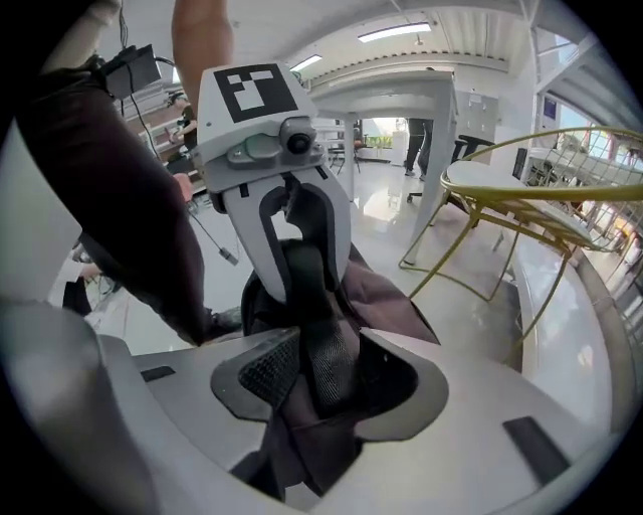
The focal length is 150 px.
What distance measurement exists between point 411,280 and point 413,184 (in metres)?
1.817

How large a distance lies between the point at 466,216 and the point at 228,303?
5.942 feet

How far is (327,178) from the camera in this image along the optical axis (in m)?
0.127

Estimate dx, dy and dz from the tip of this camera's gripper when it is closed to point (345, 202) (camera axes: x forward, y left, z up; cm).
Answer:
(2.4, -2.2, 10.1)

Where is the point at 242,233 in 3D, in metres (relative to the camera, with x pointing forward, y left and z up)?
(0.104, 0.064, 0.017)

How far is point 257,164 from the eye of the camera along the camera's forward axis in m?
0.104

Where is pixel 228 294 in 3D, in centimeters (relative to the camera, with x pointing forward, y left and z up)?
(64.3, 48.2, -18.1)

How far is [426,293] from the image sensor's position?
54.5 centimetres

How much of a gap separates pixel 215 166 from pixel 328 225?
109 mm

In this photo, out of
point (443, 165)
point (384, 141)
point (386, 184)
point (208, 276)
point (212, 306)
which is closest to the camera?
point (443, 165)

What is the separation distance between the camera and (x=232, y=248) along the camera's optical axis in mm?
939

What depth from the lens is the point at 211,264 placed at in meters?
0.830

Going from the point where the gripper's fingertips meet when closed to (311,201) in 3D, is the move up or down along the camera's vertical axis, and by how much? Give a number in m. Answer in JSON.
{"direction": "up", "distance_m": 0.101}

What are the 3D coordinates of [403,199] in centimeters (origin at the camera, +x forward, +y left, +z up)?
(135.5, -73.5, 56.0)

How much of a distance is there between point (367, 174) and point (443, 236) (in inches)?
80.11

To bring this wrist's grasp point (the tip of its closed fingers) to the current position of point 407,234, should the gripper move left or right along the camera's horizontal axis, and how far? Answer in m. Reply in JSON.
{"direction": "right", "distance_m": 0.494}

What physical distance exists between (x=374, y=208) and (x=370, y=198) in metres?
0.256

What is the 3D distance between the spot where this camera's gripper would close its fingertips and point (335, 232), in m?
0.076

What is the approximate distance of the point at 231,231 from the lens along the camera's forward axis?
113.5 cm

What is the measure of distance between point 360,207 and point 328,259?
1.216 meters

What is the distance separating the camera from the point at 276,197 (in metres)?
0.117

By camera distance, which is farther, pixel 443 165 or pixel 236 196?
pixel 443 165

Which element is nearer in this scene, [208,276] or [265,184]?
[265,184]

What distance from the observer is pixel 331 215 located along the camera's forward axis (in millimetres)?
125

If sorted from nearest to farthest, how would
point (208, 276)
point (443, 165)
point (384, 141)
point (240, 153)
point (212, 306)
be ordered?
point (240, 153) → point (443, 165) → point (212, 306) → point (208, 276) → point (384, 141)

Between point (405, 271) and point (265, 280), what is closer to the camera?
point (265, 280)

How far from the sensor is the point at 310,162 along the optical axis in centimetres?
12.1
